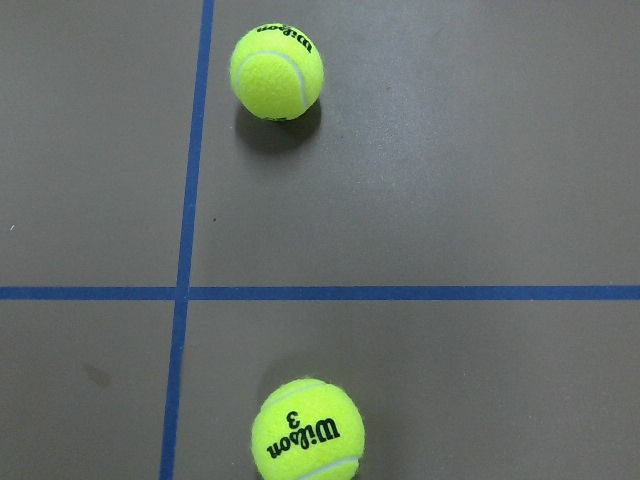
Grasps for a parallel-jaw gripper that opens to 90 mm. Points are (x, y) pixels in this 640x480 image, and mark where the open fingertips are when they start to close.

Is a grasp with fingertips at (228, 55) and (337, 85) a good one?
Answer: Yes

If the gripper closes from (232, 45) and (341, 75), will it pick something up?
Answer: Yes

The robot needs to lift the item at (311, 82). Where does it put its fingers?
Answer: [[220, 96], [335, 61]]

